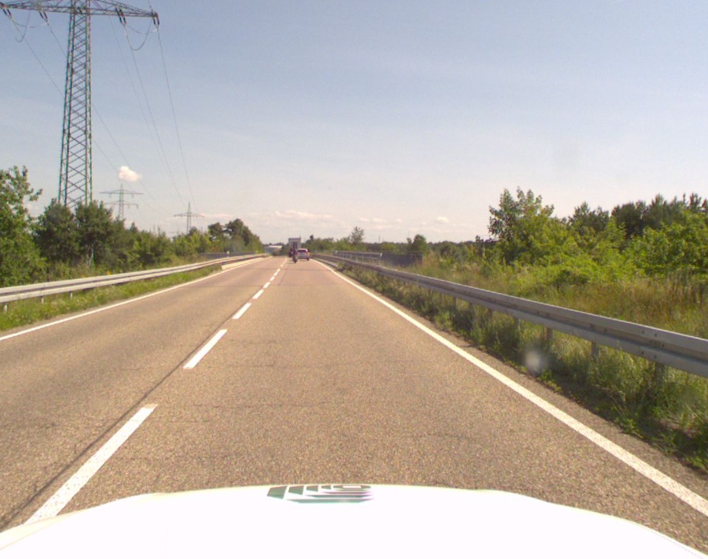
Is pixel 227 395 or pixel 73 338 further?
pixel 73 338

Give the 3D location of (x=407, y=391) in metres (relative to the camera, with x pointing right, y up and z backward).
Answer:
(0.53, -1.16, -6.87)

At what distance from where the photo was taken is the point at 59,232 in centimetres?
3803

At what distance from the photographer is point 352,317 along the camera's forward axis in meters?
14.3

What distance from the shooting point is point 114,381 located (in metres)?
7.45

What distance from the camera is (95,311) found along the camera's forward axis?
634 inches

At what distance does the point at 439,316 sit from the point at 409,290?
428 cm

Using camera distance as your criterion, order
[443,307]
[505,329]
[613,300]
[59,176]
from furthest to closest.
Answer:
[59,176] → [613,300] → [443,307] → [505,329]

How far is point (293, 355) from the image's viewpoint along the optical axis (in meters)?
9.17

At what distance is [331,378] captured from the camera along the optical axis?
7.59 m

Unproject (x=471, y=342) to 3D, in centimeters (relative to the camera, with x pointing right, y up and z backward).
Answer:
(180, -95, -1023)

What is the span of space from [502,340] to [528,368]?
1.92 metres

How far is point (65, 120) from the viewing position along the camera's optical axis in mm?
60849

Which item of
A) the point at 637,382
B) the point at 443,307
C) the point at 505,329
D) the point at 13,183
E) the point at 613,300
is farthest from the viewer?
the point at 13,183

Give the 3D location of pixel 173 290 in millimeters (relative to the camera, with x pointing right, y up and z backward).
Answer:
(-7201, -432, -24670)

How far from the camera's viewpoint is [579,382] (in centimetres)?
699

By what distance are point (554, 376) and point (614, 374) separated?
0.73m

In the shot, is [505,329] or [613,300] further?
[613,300]

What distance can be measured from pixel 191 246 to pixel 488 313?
221 feet

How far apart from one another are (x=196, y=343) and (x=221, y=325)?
102 inches

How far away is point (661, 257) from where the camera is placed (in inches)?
754

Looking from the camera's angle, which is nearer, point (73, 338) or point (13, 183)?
point (73, 338)

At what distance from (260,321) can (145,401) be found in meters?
7.13
